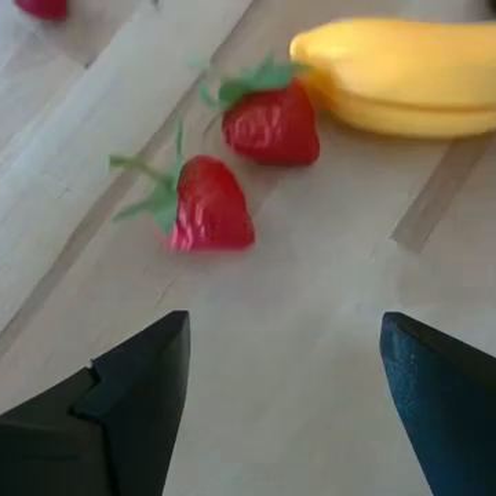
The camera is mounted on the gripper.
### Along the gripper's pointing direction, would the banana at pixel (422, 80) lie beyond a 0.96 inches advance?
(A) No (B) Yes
(B) Yes

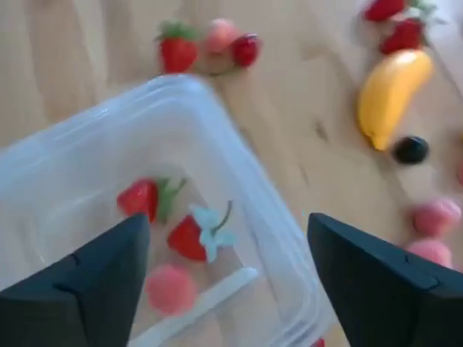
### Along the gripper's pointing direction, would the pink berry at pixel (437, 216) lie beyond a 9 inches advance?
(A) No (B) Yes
(A) No

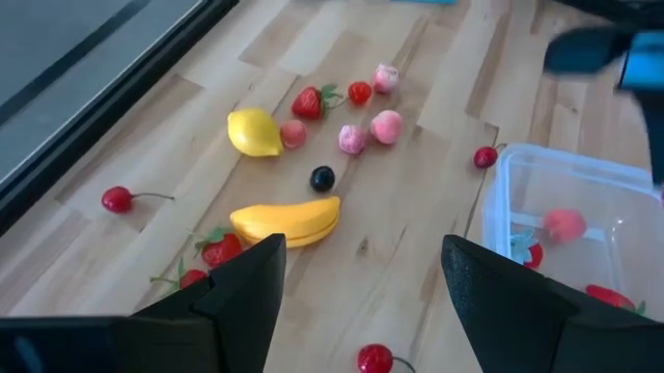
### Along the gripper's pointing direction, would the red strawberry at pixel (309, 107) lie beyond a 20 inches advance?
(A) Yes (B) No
(B) No

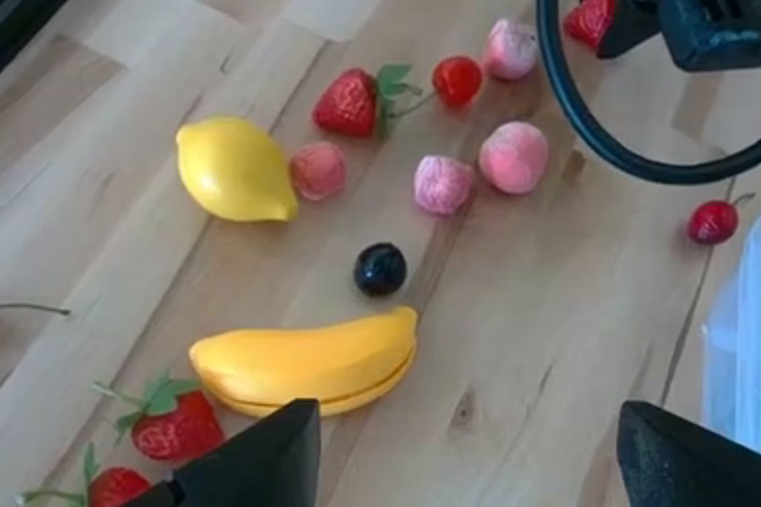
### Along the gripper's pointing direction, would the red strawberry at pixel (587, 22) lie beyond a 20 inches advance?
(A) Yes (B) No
(B) No

